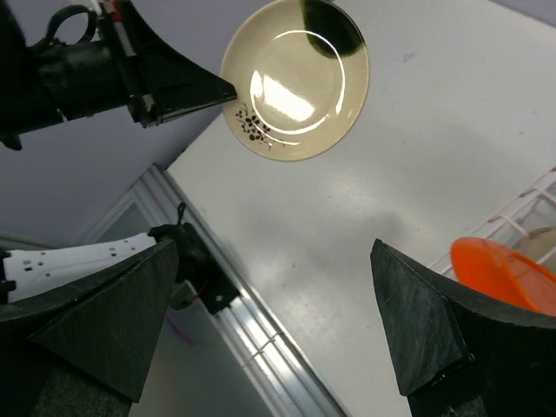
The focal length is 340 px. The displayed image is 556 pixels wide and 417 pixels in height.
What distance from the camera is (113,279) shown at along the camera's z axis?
0.326 ft

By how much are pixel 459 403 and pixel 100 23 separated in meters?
0.329

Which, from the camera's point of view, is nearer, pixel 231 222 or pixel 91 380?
pixel 91 380

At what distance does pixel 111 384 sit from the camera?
0.096m

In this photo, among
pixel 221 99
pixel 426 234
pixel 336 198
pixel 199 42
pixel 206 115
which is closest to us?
pixel 221 99

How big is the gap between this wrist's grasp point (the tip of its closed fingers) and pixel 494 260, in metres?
0.193

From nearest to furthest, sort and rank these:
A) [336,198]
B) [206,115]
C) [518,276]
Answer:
[518,276] < [336,198] < [206,115]

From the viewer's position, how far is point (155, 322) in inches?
5.00

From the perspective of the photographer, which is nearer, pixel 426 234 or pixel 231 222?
pixel 426 234

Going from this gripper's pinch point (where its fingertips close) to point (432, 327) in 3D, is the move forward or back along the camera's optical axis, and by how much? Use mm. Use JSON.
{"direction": "back", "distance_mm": 62}

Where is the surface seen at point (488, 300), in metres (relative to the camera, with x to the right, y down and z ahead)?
(0.051, 0.024, 0.085)

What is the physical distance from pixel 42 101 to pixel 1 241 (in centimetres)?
60.9

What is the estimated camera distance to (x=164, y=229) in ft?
1.912

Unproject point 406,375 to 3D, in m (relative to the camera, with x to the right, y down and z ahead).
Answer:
(0.038, 0.053, 0.106)

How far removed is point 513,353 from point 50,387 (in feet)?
0.298

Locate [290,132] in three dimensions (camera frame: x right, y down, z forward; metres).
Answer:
(0.006, -0.074, 0.339)

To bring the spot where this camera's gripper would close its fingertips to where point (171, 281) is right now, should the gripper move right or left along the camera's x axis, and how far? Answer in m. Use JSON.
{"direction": "left", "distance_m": 0.042}

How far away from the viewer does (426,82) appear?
0.637 meters

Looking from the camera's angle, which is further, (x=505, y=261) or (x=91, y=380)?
(x=505, y=261)

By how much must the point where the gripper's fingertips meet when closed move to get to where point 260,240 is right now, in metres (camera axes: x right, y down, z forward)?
(-0.042, 0.046, 0.517)

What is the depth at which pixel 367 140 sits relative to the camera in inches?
25.42

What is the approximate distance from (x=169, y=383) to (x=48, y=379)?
66.5 cm

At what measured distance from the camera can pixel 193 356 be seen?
64.1 cm

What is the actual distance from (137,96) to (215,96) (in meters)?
0.076

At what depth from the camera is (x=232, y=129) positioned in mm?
349

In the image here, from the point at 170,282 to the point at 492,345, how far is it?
120 millimetres

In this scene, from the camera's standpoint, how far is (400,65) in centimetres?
66.8
